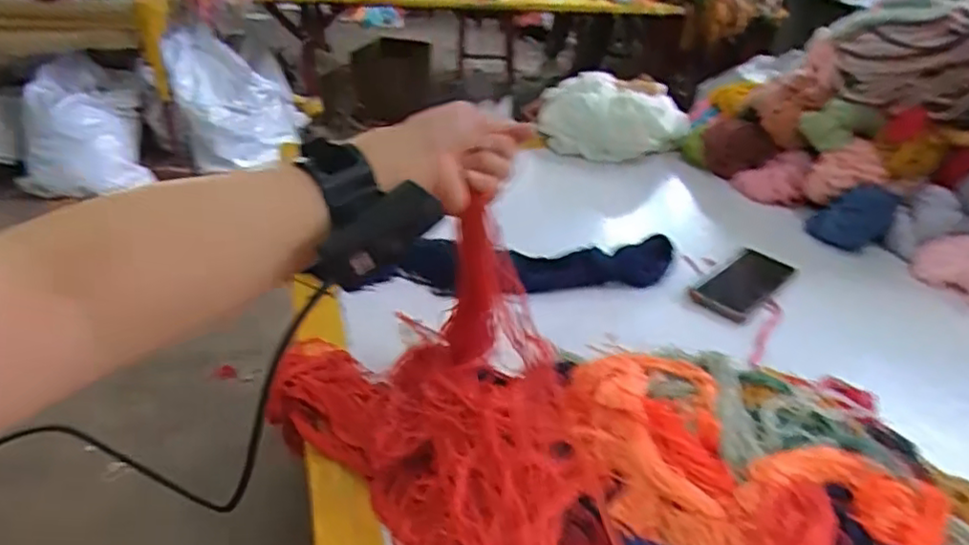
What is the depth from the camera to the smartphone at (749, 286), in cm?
76.6
